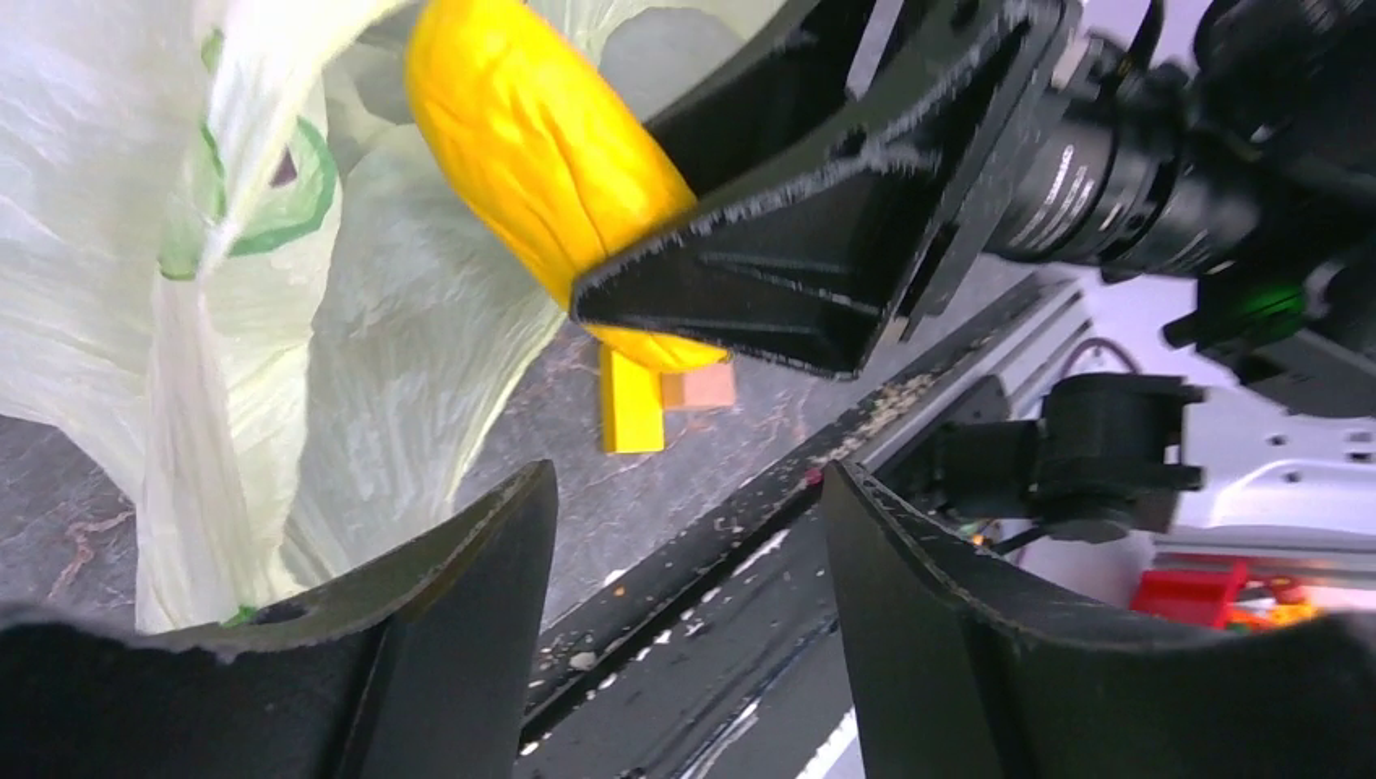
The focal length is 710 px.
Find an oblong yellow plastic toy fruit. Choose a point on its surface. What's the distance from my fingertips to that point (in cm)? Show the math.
Where the fingertips would meet: at (689, 479), depth ≈ 14.9 cm
Oblong yellow plastic toy fruit: at (557, 166), depth ≈ 16.8 cm
Ahead = object depth - fingertip depth = 16.8 - 14.9 = 1.9 cm
Right of the fingertips ≈ -3.2 cm
Down from the fingertips ≈ -7.2 cm
Distance = √(ahead² + right² + down²) = √(1.9² + (-3.2)² + (-7.2)²) = 8.1 cm
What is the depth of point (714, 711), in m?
0.335
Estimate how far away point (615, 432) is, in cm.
31.0
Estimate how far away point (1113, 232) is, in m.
0.196
